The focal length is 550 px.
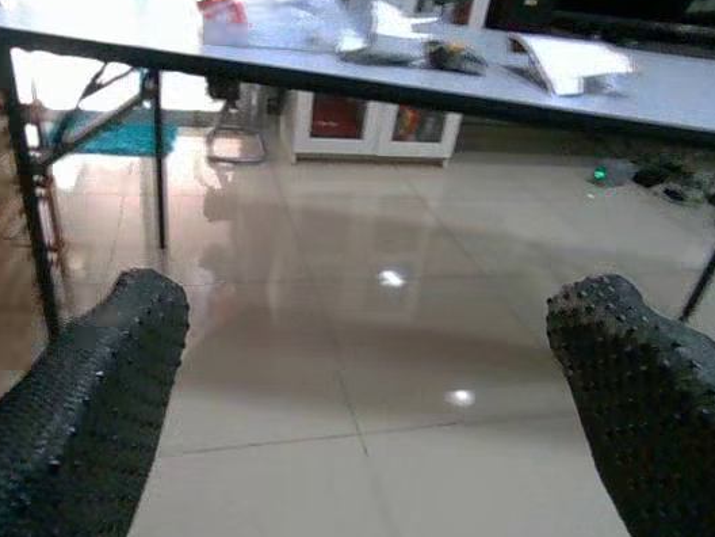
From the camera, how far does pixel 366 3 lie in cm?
77.1

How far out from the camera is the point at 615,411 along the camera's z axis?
8.3 cm

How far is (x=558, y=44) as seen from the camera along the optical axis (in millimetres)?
826

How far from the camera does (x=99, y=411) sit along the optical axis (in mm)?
65

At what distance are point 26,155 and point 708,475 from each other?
0.949m

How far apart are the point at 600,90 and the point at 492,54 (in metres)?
0.204

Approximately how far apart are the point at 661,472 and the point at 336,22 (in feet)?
2.607

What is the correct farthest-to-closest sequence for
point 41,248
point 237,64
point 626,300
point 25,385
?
1. point 41,248
2. point 237,64
3. point 626,300
4. point 25,385

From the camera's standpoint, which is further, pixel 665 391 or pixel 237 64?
pixel 237 64

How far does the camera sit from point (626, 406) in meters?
0.080

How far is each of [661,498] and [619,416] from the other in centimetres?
1.2

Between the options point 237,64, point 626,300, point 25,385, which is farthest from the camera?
point 237,64

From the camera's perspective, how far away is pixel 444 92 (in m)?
0.704

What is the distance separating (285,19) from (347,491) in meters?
0.765

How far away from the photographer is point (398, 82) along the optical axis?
2.321 ft

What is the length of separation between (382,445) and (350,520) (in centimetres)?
16.4

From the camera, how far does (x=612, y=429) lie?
8.4 cm

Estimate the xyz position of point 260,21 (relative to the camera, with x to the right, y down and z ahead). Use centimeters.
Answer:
(-13.5, -34.2, 74.8)

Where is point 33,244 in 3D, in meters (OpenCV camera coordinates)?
(-0.538, -0.039, 0.884)

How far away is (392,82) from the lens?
0.703 meters

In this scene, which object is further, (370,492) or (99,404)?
(370,492)

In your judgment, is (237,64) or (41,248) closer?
(237,64)

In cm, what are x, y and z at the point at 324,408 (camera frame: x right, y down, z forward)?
(-6.8, 28.0, 110.1)
